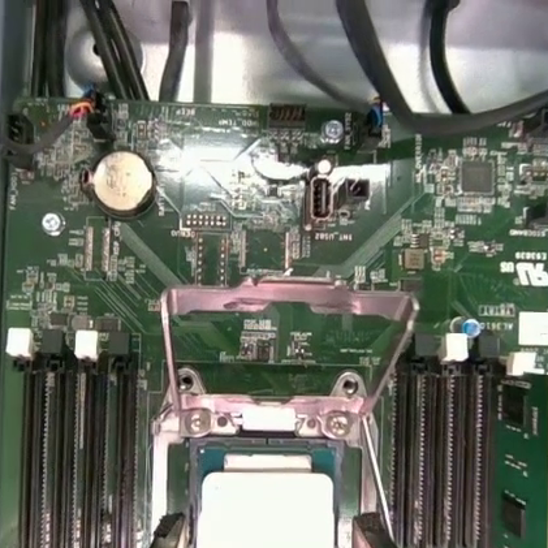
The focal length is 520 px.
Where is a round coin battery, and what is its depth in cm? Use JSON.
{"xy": [120, 180], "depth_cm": 17.1}
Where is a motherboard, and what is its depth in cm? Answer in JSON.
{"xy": [216, 221], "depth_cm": 17.8}
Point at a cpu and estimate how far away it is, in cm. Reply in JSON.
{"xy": [264, 542], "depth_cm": 16.6}
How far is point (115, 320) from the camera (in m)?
0.174
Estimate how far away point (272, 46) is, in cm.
19.4
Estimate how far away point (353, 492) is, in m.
0.175
